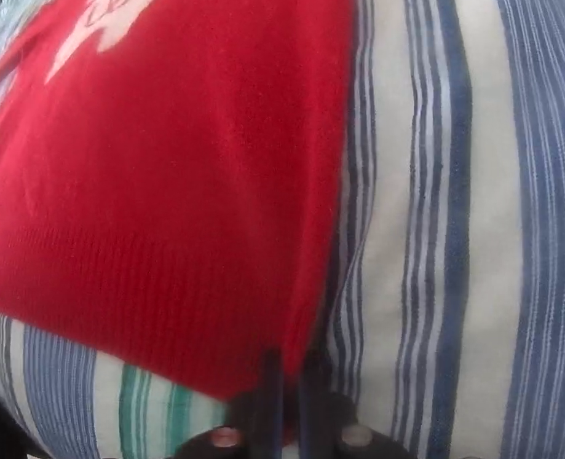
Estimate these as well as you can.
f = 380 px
### Please determine whether pixel (x=23, y=247) is closer to the camera than pixel (x=533, y=431).
[a] Yes [b] No
[b]

### distance camera pixel (x=51, y=318)
[a] 13 centimeters [b] 100 centimeters [c] 50 centimeters [d] 26 centimeters
[a]

### Estimate the distance from the camera to pixel (x=447, y=258).
[a] 33 centimeters [b] 16 centimeters [c] 8 centimeters
[c]

